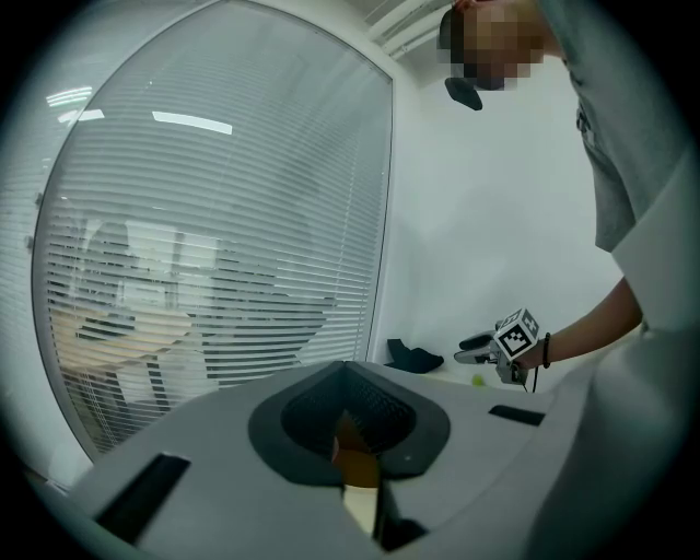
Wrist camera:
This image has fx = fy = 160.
[request] Depth reading at point 346,225?
[A] 566 millimeters
[B] 364 millimeters
[C] 151 millimeters
[D] 234 millimeters
[reply] A
[request] please estimate depth for point 348,156
[A] 1290 millimeters
[B] 836 millimeters
[C] 1990 millimeters
[D] 542 millimeters
[reply] D
[request] Between point 358,132 and point 252,188, which is nearer the lens?
[A] point 252,188
[B] point 358,132
[reply] A
[request] Under 2000 millimeters from the camera, point 378,319?
[A] No
[B] Yes
[reply] B
[request] Camera-to-point 444,181 range?
[A] 374 millimeters
[B] 622 millimeters
[reply] B
[request] What's the z-distance of point 462,149 from the camera?
[A] 562 millimeters
[B] 271 millimeters
[reply] A
